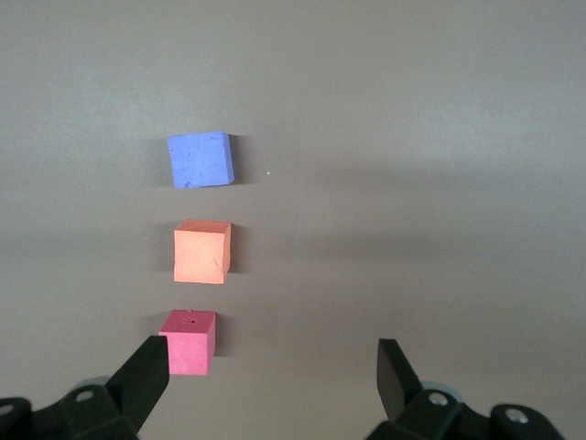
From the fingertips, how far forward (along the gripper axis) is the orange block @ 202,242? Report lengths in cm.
25.2
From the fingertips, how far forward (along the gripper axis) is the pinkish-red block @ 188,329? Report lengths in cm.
27.4
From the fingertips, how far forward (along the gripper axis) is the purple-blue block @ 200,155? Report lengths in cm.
24.0
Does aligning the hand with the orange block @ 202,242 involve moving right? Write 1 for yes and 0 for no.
0
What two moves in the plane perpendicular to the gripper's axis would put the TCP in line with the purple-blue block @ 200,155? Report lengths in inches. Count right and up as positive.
-3.8, 4.6
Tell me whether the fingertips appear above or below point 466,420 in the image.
above
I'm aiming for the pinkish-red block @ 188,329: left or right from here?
left
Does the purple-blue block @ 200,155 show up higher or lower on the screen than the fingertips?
higher
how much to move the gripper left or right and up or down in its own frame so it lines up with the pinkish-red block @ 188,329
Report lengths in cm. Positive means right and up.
-12.6, -9.5
